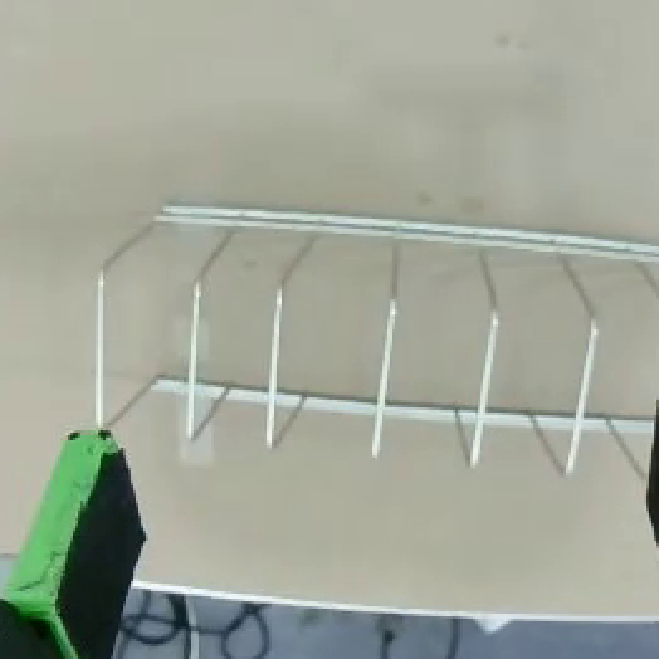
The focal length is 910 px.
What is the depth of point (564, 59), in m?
0.410
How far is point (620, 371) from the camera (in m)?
0.436
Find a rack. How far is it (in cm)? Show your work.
Position in the image: (287, 318)
Edge pixels: (463, 455), (481, 227)
Span in pixels = √((481 − 463)² + (455 − 227)²) = 229 px
True span ≈ 11.5 cm
Distance = focal length × true span ÷ span in pixels = 910 × 11.5 ÷ 229 = 45.7 cm
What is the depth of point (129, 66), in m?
0.414
